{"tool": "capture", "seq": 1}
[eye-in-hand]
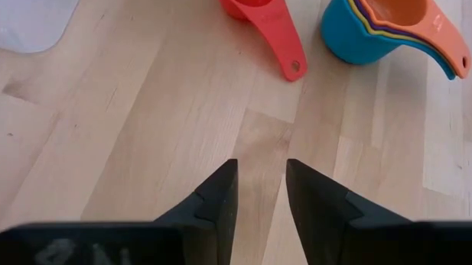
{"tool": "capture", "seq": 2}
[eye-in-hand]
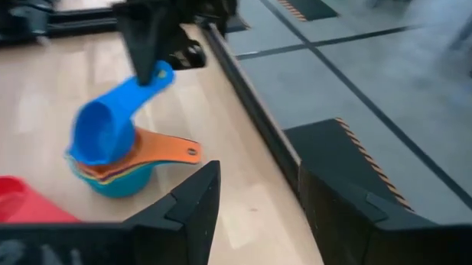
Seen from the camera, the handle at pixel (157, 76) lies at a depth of 24 cm.
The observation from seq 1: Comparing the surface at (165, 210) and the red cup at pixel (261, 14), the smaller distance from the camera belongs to the surface at (165, 210).
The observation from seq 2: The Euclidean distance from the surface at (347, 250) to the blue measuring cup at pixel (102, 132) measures 25 cm.
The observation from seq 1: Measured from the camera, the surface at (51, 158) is 18 cm away.
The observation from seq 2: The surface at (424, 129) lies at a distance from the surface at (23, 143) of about 203 cm.
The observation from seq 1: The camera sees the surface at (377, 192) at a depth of 22 cm.
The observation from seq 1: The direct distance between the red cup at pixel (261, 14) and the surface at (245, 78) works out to 6 cm.
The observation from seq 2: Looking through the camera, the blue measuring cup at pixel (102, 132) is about 26 cm away.
